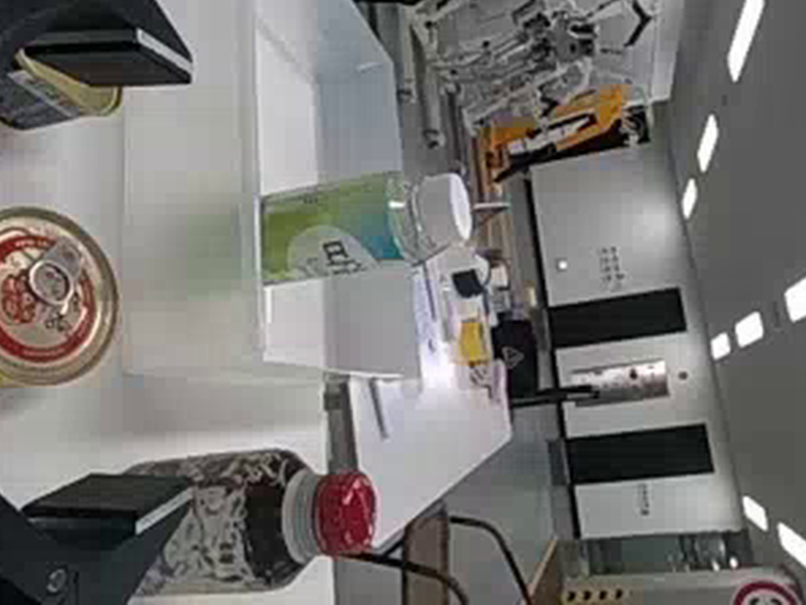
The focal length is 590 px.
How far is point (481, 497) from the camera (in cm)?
549.1
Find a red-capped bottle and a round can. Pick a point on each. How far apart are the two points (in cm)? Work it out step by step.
Red-capped bottle: at (248, 516), depth ≈ 27.0 cm
Round can: at (44, 294), depth ≈ 25.2 cm
Gap across the image ≈ 13.1 cm
Depth gap = 27.0 - 25.2 = 1.8 cm
Total distance = sqrt(gap across the image^2 + depth gap^2) = sqrt(13.1^2 + 1.8^2) = 13.2 cm
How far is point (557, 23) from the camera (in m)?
3.883
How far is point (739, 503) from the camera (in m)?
8.660
